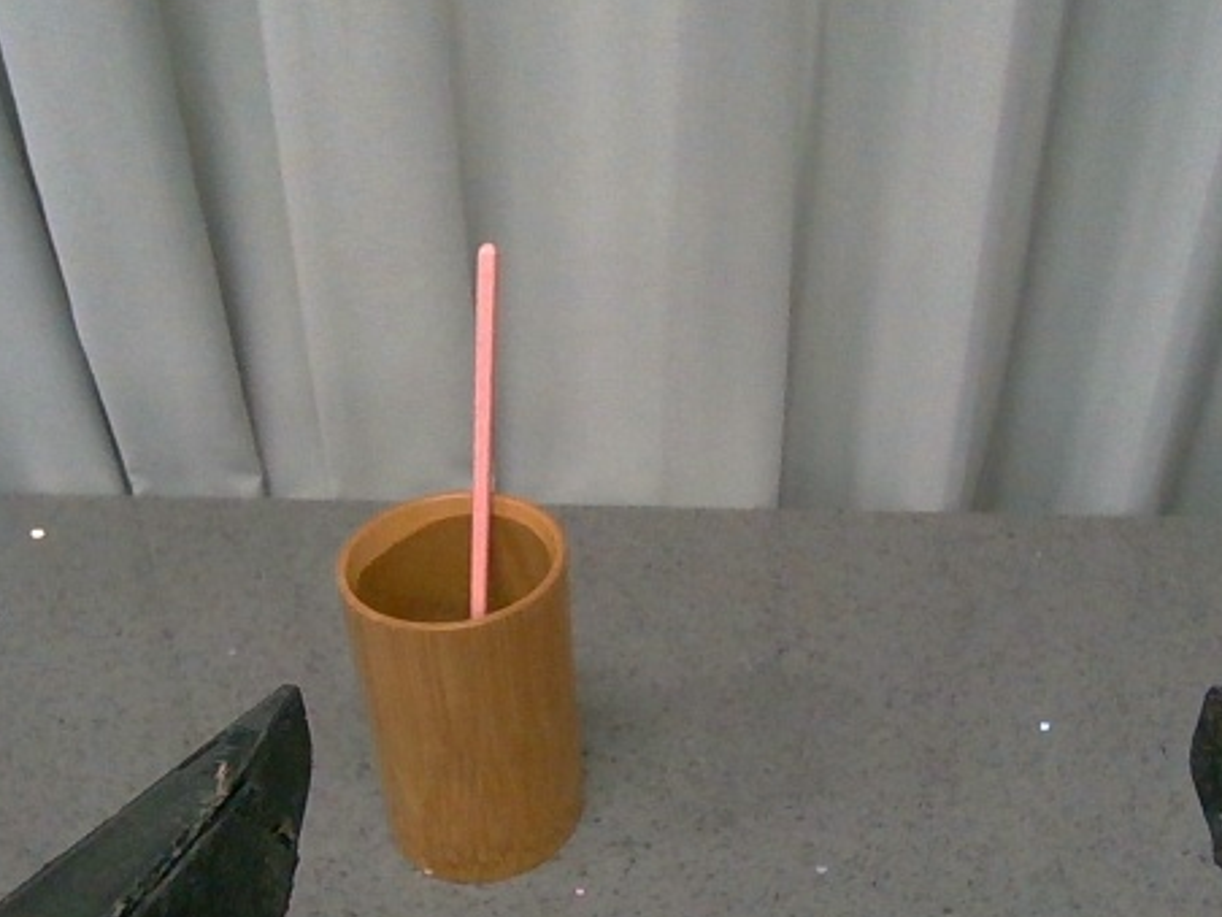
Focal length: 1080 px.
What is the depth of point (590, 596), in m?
0.58
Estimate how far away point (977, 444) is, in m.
0.65
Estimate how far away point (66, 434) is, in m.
0.64
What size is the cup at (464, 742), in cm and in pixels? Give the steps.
Actual size: about 15.0 cm
Opposite edges: (447, 493), (474, 879)
Size in the image = sqrt((474 - 447)^2 + (879 - 493)^2) = 387 px
